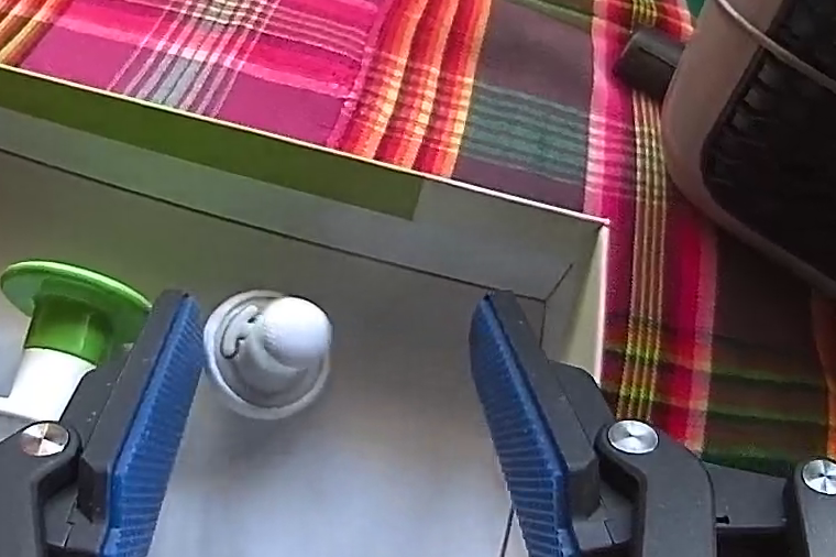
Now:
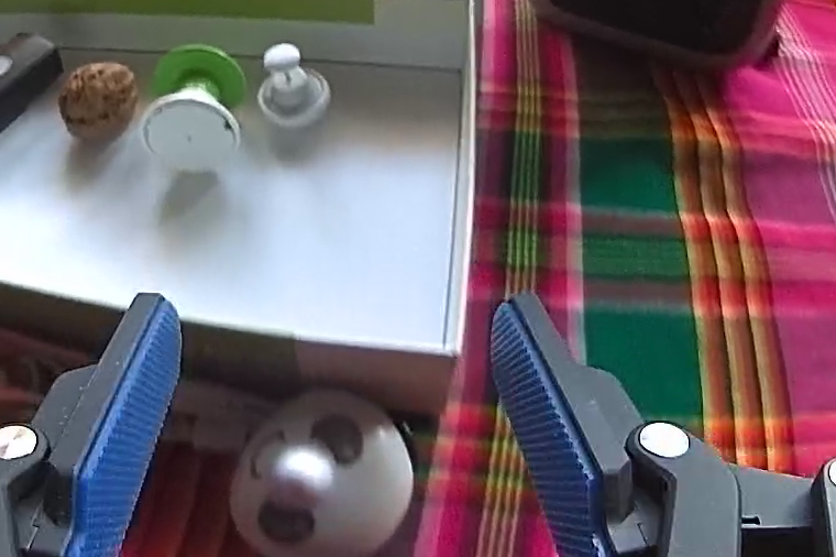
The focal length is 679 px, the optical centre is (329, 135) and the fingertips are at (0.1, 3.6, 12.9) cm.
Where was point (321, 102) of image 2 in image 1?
[316, 388]
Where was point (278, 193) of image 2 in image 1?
[223, 531]
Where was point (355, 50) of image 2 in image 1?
[375, 241]
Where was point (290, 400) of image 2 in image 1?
out of view
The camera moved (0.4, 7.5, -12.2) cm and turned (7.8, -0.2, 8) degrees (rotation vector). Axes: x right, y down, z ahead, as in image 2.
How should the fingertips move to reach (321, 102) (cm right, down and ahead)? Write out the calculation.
Same point in image 1: (316, 388)
Lens distortion: small
With the camera's turn undone = (316, 388) rotated by (-7.8, 0.2, -8) degrees = (362, 498)
Shift in y = 498 - 102 = 396 px
Pixels from centre = 498 - 135 = 363 px
Depth = (focal length * move down - pixels from centre * move ahead) / shift = (679 * 7.5 - 363 * (-12.2)) / 396 = (5092.5 - (-4428.6)) / 396 = 9521.1 / 396 = 24.0 cm
Right of the camera = (x - centre x) * depth / focal length = (321 - 329) * 24.0 / 679 = -0.3 cm
Down from the camera = (y - centre y) * depth / focal length = (102 - 135) * 24.0 / 679 = -1.2 cm
Offset = (right, down, depth) - fingertips = (-0.3, -1.2, 24.0) - (0.1, 3.6, 12.9) = (-0.4, -4.8, 11.1) cm
Between the fingers? no
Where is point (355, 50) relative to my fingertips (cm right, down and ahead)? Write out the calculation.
Same point in image 1: (375, 241)
Lens distortion: small
With the camera's turn undone = (375, 241) rotated by (-7.8, 0.2, -8) degrees = (400, 330)
Shift in y = 330 - 50 = 280 px
Pixels from centre = 330 - 135 = 195 px
Depth = (focal length * move down - pixels from centre * move ahead) / shift = (679 * 7.5 - 195 * (-12.2)) / 280 = (5092.5 - (-2379)) / 280 = 7471.5 / 280 = 26.7 cm
Right of the camera = (x - centre x) * depth / focal length = (355 - 329) * 26.7 / 679 = 1.0 cm
Down from the camera = (y - centre y) * depth / focal length = (50 - 135) * 26.7 / 679 = -3.3 cm
Offset = (right, down, depth) - fingertips = (1.0, -3.3, 26.7) - (0.1, 3.6, 12.9) = (0.9, -6.9, 13.8) cm
Between the fingers? no
